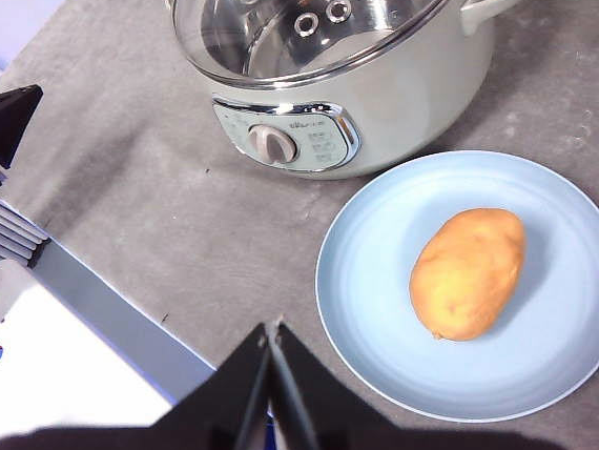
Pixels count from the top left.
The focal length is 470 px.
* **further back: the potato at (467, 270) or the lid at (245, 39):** lid
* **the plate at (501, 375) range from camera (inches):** 12.2
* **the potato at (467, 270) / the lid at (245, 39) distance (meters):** 0.298
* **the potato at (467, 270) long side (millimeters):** 91
